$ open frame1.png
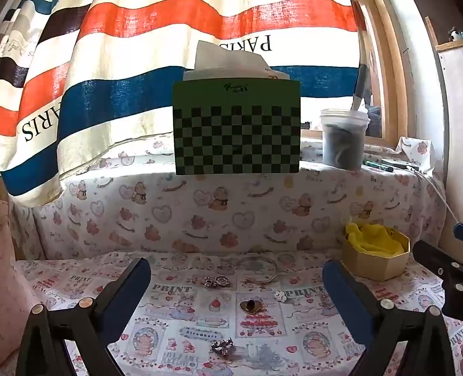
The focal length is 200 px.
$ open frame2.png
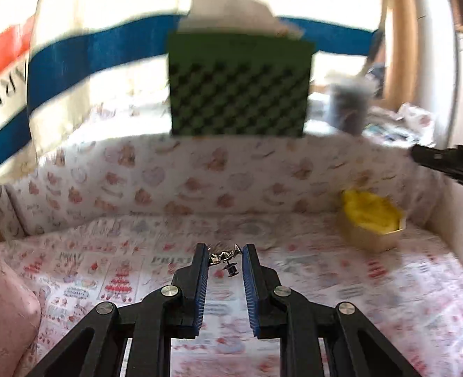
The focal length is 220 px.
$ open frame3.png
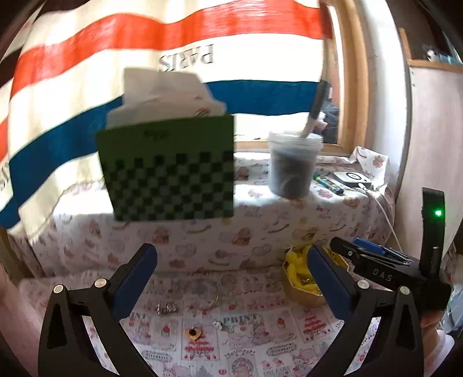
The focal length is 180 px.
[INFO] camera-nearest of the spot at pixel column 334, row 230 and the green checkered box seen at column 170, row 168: the green checkered box seen at column 170, row 168
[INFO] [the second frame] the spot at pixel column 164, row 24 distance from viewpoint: 19 cm
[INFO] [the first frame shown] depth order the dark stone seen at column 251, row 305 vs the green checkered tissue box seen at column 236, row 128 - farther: the green checkered tissue box
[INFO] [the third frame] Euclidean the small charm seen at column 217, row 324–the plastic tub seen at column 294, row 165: 27 cm
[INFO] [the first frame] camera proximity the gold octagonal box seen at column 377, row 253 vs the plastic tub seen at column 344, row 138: the gold octagonal box
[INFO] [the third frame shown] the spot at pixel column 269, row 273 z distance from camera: 31 cm
